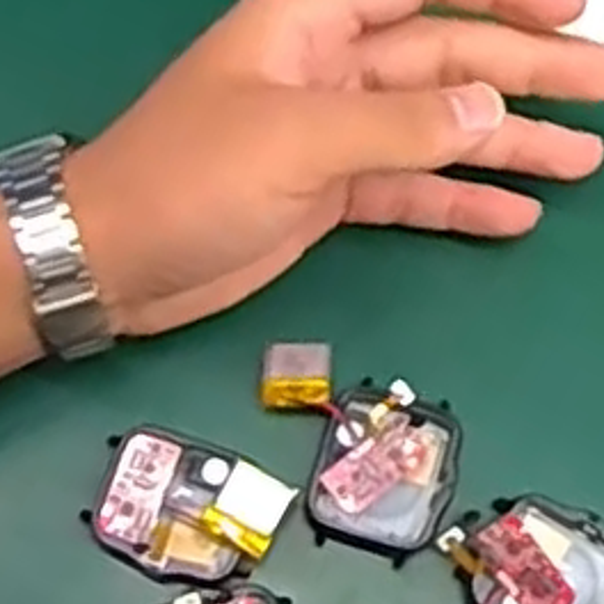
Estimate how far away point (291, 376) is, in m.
0.372
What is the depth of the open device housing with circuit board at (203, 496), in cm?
36.3
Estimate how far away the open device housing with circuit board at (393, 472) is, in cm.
37.0
